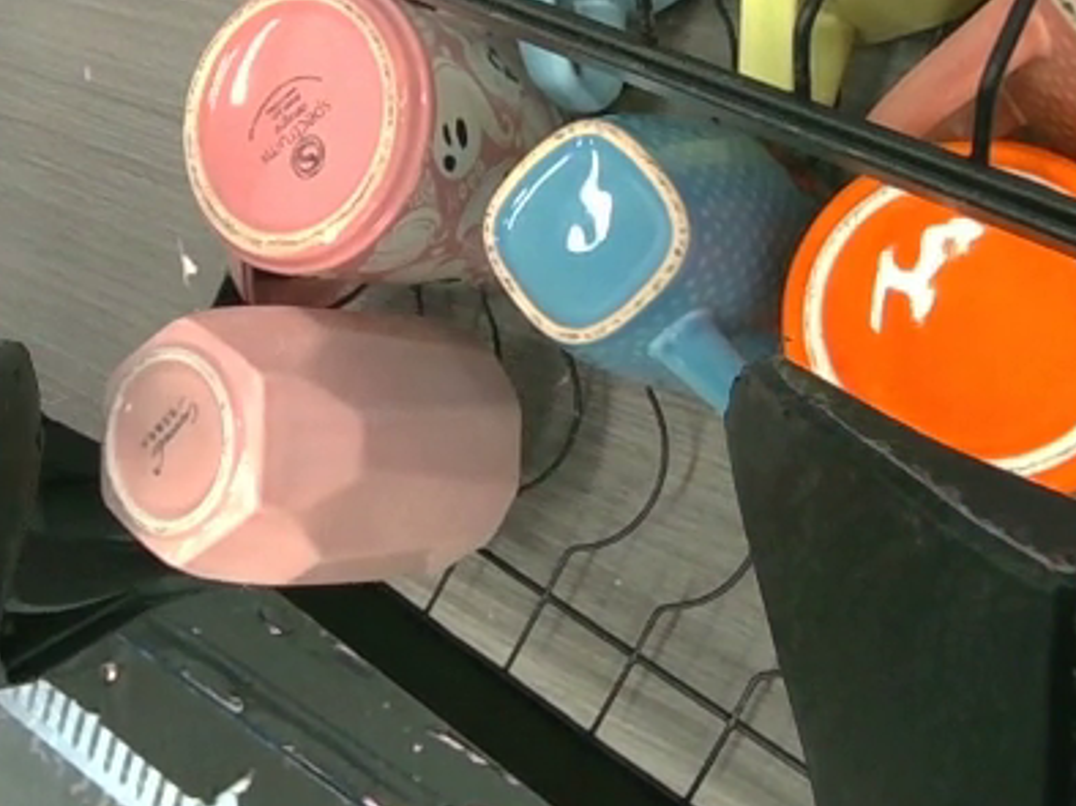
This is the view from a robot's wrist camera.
which way should the orange cup at (984,334) move sideways to be horizontally centered in the image? one word please. Answer: left
Based on the image, is the pink cup at (309,427) more than 0.05 metres across? Reply YES or NO. Answer: YES
Which way, left or right, should the pink cup at (309,427) be dragged across the image to reach the orange cup at (984,334)? Answer: right
